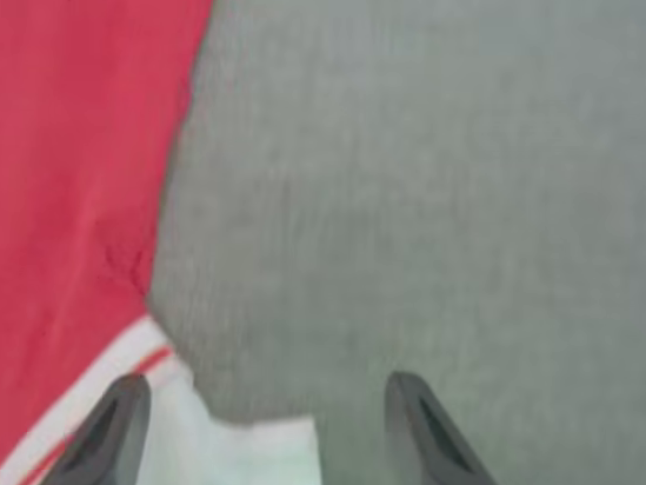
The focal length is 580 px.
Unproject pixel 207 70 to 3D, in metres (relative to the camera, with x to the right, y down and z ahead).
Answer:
(-0.041, -0.061, 0.208)

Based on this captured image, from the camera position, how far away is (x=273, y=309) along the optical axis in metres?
0.174

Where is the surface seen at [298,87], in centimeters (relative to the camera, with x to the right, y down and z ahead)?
(-0.9, -5.4, 21.1)

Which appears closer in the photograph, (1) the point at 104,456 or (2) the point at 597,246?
(1) the point at 104,456

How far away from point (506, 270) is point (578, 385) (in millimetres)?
41

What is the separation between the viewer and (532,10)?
0.250 metres

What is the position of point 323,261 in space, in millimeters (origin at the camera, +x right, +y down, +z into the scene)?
(0, 6, 183)

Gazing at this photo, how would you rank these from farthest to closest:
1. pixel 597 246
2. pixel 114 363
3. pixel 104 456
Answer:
1. pixel 597 246
2. pixel 114 363
3. pixel 104 456

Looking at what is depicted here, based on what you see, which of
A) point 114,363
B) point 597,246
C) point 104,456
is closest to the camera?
point 104,456

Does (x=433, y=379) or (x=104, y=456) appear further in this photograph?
(x=433, y=379)

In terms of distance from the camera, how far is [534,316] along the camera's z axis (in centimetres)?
18.9

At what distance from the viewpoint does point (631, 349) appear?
19.1 centimetres

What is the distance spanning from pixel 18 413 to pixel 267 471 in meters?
0.067

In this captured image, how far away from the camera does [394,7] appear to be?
0.237 metres

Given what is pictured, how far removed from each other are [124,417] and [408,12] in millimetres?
199

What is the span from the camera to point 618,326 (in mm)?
194

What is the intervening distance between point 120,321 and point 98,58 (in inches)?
3.76

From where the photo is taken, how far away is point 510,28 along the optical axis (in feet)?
0.796

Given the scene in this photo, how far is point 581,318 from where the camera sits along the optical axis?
0.630ft

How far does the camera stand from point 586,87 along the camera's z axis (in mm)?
236

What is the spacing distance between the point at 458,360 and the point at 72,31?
16.7 centimetres

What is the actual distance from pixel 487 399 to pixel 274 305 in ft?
0.224
